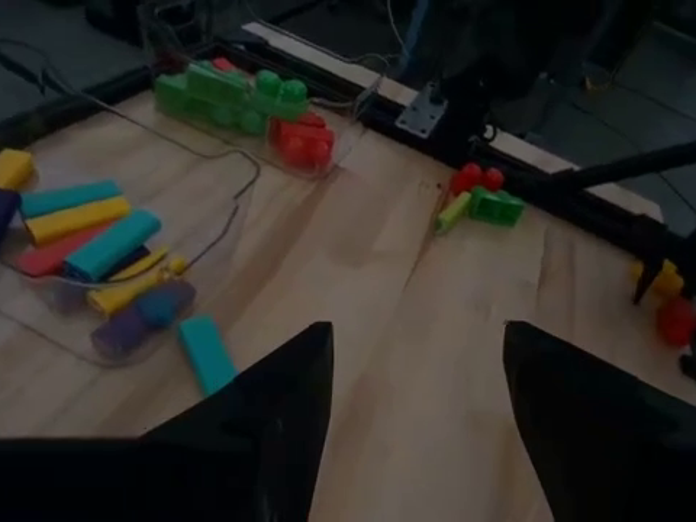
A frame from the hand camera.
object width the small red block at (676, 316): 47 mm
depth of the cyan block at (45, 202): 385 mm
